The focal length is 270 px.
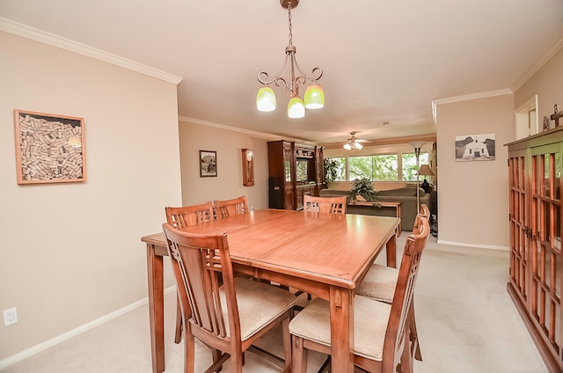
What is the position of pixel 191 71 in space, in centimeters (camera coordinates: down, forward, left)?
(-118, 275, 93)

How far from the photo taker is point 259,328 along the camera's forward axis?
1262 mm

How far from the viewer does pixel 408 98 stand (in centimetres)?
392

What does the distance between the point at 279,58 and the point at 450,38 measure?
1.43 metres

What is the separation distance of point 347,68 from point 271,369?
106 inches

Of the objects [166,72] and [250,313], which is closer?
[250,313]

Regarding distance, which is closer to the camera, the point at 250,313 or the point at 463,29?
the point at 250,313

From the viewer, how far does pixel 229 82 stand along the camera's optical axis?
3100 mm

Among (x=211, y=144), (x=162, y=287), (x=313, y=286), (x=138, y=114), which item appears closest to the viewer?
(x=313, y=286)

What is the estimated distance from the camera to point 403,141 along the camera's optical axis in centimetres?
848

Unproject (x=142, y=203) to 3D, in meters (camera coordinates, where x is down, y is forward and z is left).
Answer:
(0.17, 2.60, 1.35)

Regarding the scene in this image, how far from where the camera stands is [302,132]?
277 inches

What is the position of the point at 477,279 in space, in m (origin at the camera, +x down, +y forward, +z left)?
(0.99, 2.86, -2.09)

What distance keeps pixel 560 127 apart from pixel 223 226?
81.7 inches

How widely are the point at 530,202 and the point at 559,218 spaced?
20.7 inches

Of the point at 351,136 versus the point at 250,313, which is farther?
the point at 351,136

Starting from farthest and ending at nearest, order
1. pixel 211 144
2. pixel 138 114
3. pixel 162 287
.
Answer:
pixel 211 144
pixel 138 114
pixel 162 287

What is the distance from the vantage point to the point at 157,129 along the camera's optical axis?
2736mm

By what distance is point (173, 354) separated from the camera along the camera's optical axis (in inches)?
72.3

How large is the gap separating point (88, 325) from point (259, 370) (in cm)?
153

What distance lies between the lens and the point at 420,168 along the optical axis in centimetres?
521

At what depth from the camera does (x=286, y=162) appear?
282 inches

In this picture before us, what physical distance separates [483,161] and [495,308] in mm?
2401
